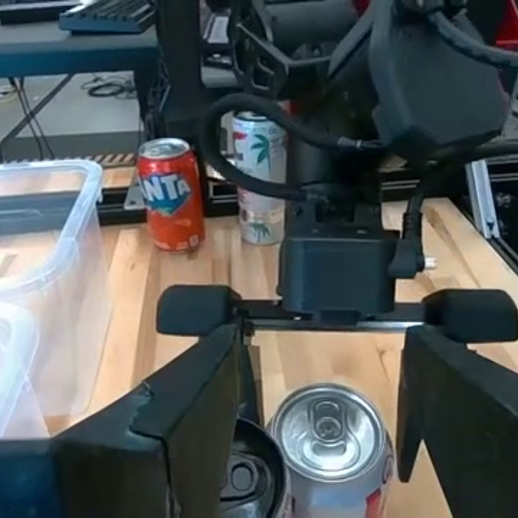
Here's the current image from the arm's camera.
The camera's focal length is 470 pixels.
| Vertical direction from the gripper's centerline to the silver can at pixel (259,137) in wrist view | Up |
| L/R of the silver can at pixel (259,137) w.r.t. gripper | Left |
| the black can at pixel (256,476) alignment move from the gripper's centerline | Left 1 inch, down 3 inches |
